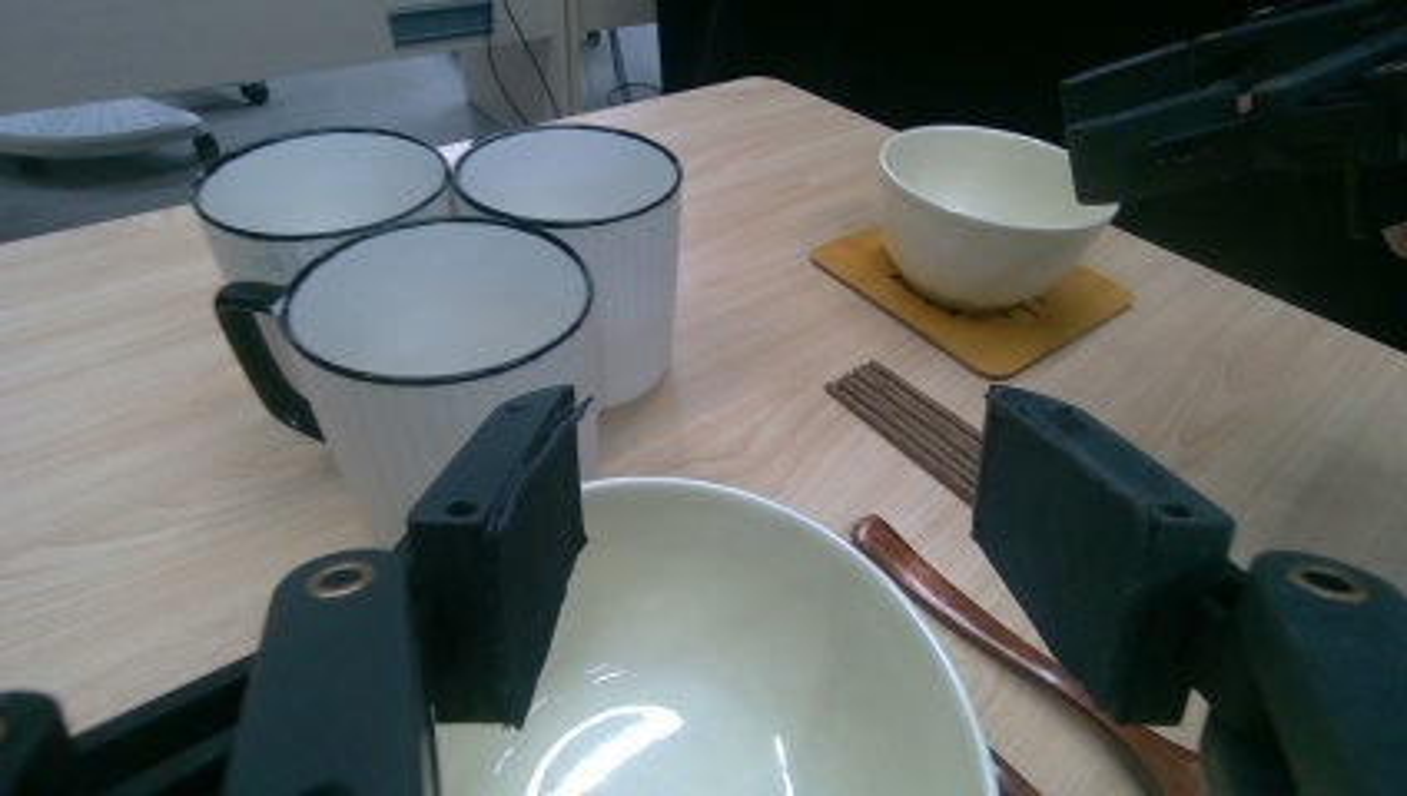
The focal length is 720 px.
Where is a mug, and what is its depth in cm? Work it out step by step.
Position in the image: (582, 180)
Endpoints: (528, 130), (672, 328)
Size in pixels = sqrt((672 - 528)^2 + (328 - 130)^2) = 245 px
True size: about 10.3 cm
Distance = focal length * true size / size in pixels = 720 * 10.3 / 245 = 30.3 cm
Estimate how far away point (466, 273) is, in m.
0.250
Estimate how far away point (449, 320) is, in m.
0.257
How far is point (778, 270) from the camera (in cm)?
41.3
